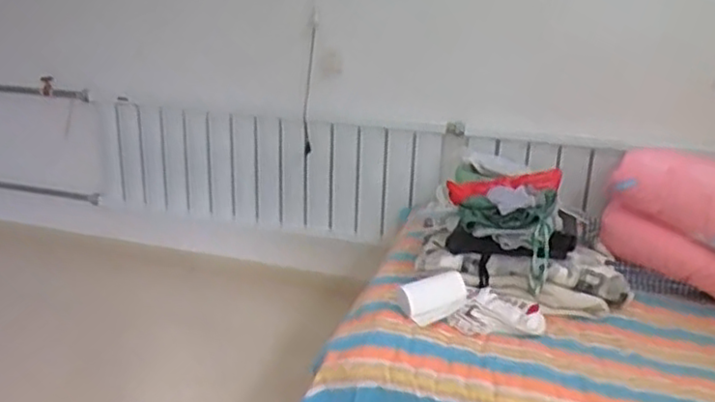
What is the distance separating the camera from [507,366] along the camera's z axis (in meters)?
1.738

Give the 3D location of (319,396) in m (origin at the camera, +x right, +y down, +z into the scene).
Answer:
(-0.095, 0.488, 1.724)

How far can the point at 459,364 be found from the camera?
1.729m

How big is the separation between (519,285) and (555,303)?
111mm

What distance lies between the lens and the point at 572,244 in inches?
80.62

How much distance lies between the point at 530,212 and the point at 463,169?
1.749 ft

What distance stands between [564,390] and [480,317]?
329mm

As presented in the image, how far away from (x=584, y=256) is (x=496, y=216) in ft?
0.946

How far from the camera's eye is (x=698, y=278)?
2.072 m

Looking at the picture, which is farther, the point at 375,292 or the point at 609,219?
the point at 609,219

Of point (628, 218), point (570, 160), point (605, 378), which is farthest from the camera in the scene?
point (570, 160)

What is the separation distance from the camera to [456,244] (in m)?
2.078

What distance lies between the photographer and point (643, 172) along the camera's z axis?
2121 millimetres

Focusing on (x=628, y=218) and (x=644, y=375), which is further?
(x=628, y=218)

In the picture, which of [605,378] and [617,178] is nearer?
[605,378]

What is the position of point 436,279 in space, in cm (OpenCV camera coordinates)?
(22.5, 22.5, 198.5)

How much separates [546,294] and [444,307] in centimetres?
31.7

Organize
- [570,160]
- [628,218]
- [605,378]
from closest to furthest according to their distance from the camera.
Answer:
[605,378], [628,218], [570,160]

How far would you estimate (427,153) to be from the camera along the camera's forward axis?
291.6 cm

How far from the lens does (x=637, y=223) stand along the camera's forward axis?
214.5cm

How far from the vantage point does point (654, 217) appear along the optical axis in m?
2.088

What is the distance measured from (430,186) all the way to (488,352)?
4.033ft

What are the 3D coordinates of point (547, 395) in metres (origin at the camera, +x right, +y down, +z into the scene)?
(0.445, 0.456, 1.638)
